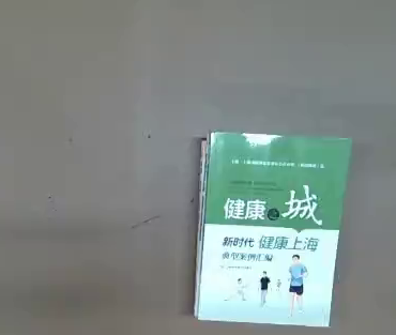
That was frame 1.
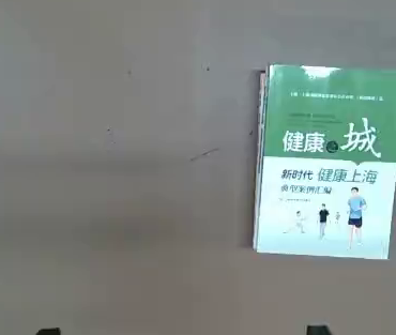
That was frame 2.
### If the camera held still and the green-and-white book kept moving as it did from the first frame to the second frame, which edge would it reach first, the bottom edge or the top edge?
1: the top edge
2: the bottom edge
1

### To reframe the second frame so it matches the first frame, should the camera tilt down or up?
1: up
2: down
1

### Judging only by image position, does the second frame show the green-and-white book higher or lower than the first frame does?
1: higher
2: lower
1

